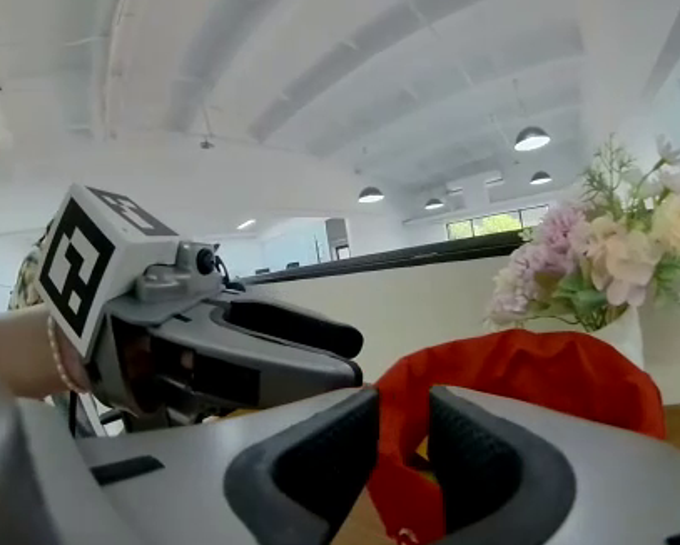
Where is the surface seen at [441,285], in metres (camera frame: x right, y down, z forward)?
(0.170, 0.022, 0.399)

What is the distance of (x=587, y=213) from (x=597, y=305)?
3.25 inches

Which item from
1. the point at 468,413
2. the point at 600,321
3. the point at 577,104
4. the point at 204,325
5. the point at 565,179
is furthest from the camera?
the point at 565,179

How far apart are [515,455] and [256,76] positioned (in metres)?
4.038

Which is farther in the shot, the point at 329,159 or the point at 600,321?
the point at 329,159

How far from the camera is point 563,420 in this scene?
5.3 centimetres

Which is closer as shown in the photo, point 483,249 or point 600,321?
point 600,321

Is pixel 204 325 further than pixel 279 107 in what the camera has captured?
No

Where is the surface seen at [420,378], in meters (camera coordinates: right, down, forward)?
(0.064, 0.090, 0.195)

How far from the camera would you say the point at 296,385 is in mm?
115

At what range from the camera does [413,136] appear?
4.276 m

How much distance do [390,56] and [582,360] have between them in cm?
380.4

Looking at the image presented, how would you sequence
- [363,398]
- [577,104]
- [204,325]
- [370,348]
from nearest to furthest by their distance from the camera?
1. [363,398]
2. [204,325]
3. [370,348]
4. [577,104]

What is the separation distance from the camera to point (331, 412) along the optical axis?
0.278 feet

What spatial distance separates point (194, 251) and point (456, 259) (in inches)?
14.11

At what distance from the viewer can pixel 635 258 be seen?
90 millimetres

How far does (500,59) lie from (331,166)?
12.613 feet

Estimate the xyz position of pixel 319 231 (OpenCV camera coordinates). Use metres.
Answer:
(-0.472, -0.933, 5.833)

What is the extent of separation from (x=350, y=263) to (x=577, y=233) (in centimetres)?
47.6

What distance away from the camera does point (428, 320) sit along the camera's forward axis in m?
0.426

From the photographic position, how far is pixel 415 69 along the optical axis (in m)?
2.764

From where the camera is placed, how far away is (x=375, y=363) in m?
0.536

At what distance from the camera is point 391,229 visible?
6.018 m
